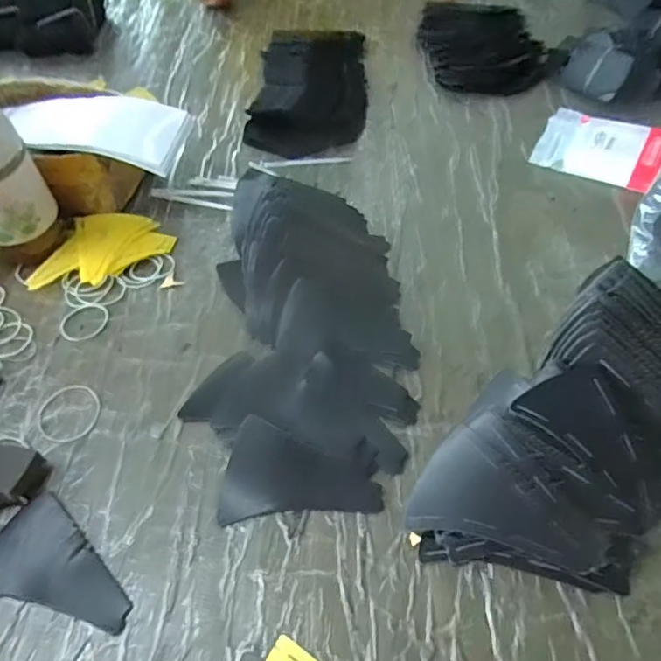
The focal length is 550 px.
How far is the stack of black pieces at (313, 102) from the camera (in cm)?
77.0
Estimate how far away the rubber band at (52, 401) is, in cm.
48.6
